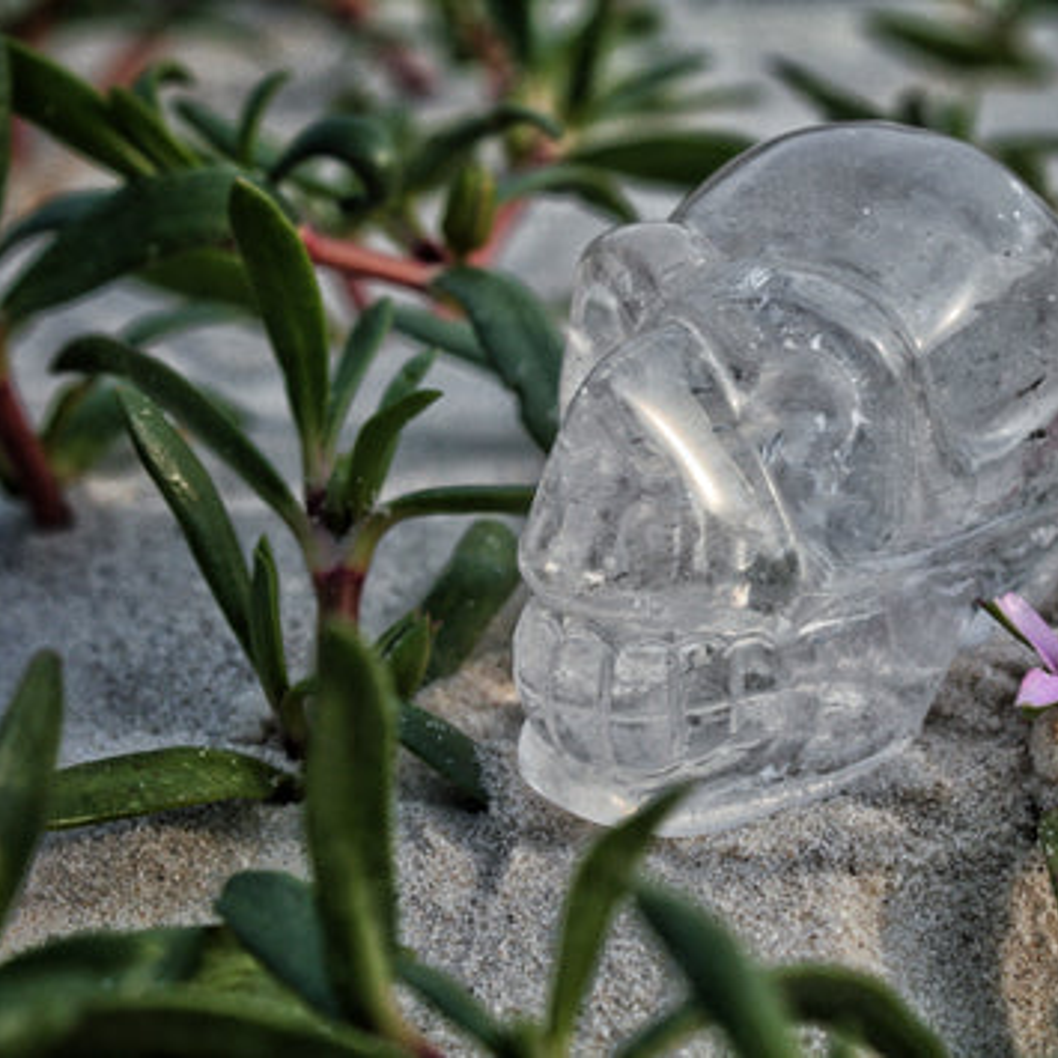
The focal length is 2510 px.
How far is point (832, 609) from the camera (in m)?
0.165
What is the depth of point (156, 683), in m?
0.188
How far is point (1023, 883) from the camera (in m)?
0.164
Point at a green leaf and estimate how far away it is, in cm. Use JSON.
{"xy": [353, 827], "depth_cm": 13.2}
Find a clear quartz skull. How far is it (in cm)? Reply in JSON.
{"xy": [797, 469], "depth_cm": 16.1}
